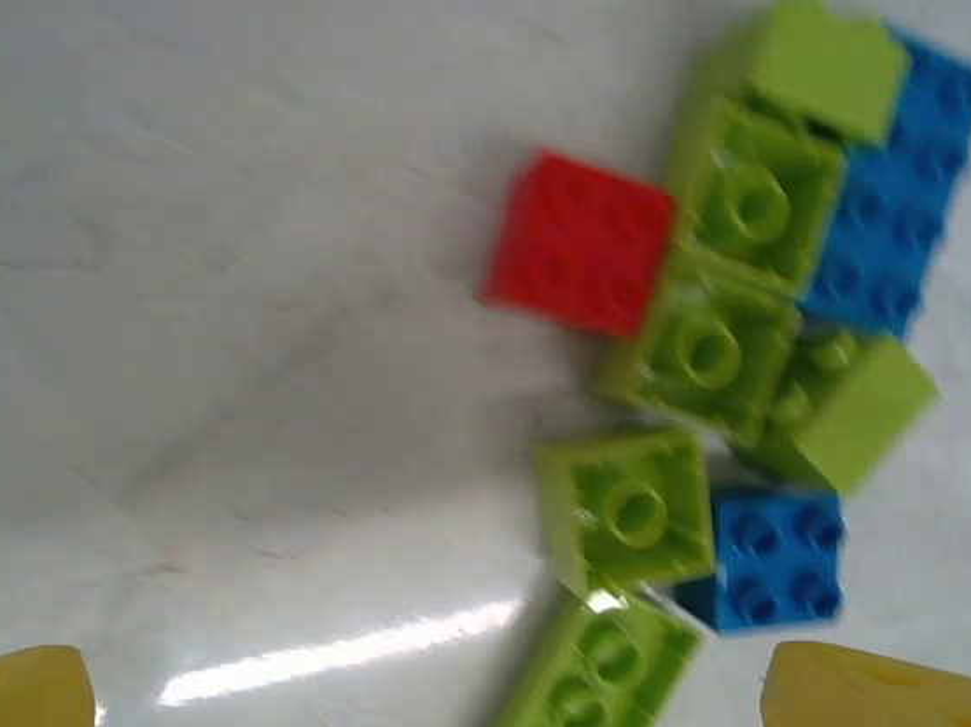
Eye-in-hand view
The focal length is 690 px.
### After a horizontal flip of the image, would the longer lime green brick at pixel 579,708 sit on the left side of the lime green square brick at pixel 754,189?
No

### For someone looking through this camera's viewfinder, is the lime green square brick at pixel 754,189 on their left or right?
Right

